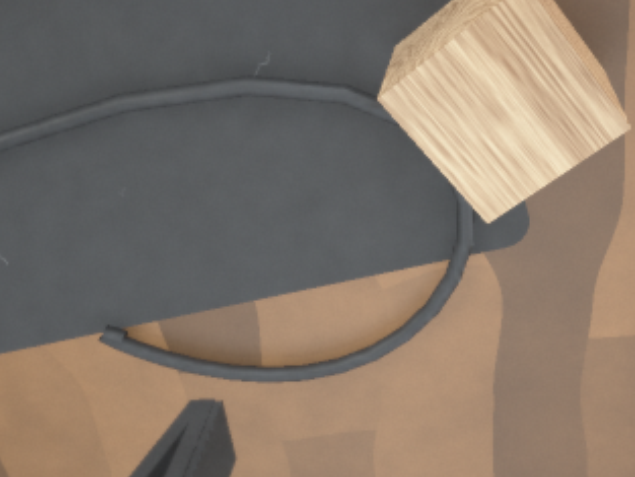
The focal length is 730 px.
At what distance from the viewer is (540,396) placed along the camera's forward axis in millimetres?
305

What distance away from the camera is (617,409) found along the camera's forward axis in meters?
0.301

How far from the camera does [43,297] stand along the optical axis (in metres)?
0.323

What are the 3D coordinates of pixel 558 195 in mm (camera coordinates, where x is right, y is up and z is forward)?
(88, 16, 255)

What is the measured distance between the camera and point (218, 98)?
0.836 feet

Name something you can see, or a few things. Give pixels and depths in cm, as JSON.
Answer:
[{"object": "cube", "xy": [502, 90], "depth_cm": 18.9}]

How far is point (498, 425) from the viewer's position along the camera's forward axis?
0.318 metres

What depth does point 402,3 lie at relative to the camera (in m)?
0.231

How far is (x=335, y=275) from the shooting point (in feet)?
0.954

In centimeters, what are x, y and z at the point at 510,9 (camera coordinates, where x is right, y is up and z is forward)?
(4.8, 5.8, 17.8)

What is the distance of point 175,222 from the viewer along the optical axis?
29.2 centimetres
